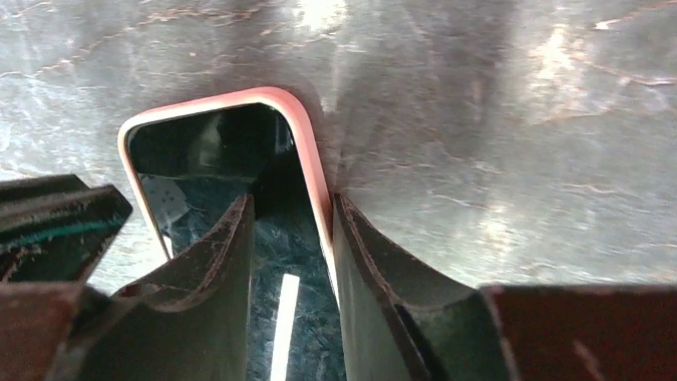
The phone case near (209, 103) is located 0.046 m from the end effector's fingertips.
